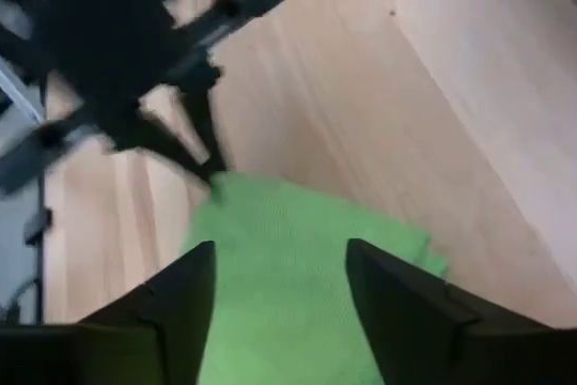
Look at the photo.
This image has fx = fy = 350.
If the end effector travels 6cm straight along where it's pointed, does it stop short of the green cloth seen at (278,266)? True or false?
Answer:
true
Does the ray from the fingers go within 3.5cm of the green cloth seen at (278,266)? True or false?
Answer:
false
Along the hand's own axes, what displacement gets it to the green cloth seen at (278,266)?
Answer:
right: 1.0cm; down: 6.9cm; forward: 10.1cm
